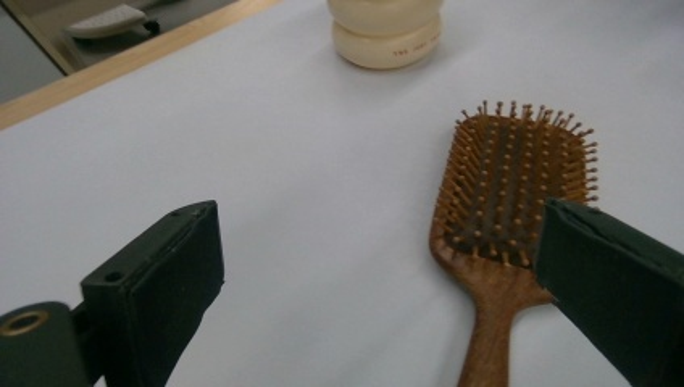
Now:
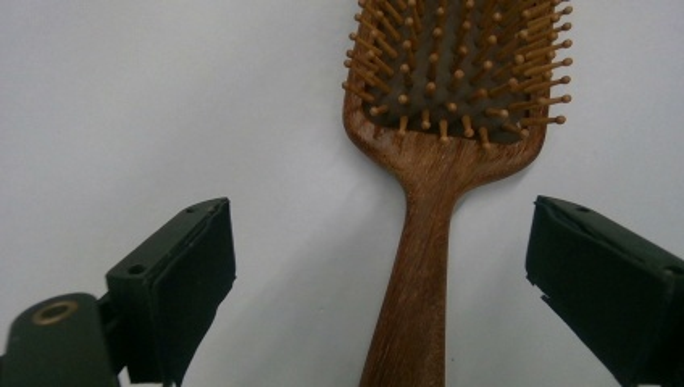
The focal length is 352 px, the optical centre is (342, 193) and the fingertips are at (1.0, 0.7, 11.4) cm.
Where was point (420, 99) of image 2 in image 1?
[487, 235]
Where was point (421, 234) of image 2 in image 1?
[488, 335]
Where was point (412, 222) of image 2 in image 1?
[481, 325]
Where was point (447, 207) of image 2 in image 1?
[508, 317]
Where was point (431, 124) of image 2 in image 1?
[497, 253]
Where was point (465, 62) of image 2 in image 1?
[522, 214]
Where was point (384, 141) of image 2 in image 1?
[460, 262]
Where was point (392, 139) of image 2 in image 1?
[466, 261]
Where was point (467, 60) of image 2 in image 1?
[523, 213]
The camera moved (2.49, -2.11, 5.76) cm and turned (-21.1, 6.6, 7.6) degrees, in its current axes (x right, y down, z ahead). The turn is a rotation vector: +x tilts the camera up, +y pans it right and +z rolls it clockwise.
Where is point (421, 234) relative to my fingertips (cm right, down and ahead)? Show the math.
In image 1: (488, 335)
Lens distortion: small
Without the rotation = (488, 335) rotated by (21.1, -6.6, -7.6) degrees = (442, 180)
Parallax in y = 180 - 234 = -54 px
Pixels from centre = 180 - 193 = -13 px
Depth = (focal length * move down - pixels from centre * move ahead) / parallax = (352 * (-2.11) - (-13) * 5.76) / (-54) = (-742.72 - (-74.88)) / (-54) = -667.84 / (-54) = 12.4 cm
Right of the camera = (x - centre x) * depth / focal length = (421 - 342) * 12.4 / 352 = 2.8 cm
Down from the camera = (y - centre y) * depth / focal length = (234 - 193) * 12.4 / 352 = 1.4 cm
Offset = (right, down, depth) - fingertips = (2.8, 1.4, 12.4) - (1.0, 0.7, 11.4) = (1.8, 0.7, 1.0) cm
Would closing now pinch that exact spot? maybe
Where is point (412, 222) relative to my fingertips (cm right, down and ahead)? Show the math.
In image 1: (481, 325)
Lens distortion: small
Without the rotation = (481, 325) rotated by (21.1, -6.6, -7.6) degrees = (436, 173)
Parallax in y = 173 - 222 = -49 px
Pixels from centre = 173 - 193 = -20 px
Depth = (focal length * move down - pixels from centre * move ahead) / parallax = (352 * (-2.11) - (-20) * 5.76) / (-49) = (-742.72 - (-115.2)) / (-49) = -627.52 / (-49) = 12.8 cm
Right of the camera = (x - centre x) * depth / focal length = (412 - 342) * 12.8 / 352 = 2.5 cm
Down from the camera = (y - centre y) * depth / focal length = (222 - 193) * 12.8 / 352 = 1.1 cm
Offset = (right, down, depth) - fingertips = (2.5, 1.1, 12.8) - (1.0, 0.7, 11.4) = (1.5, 0.4, 1.4) cm
Would closing now pinch that exact spot? maybe
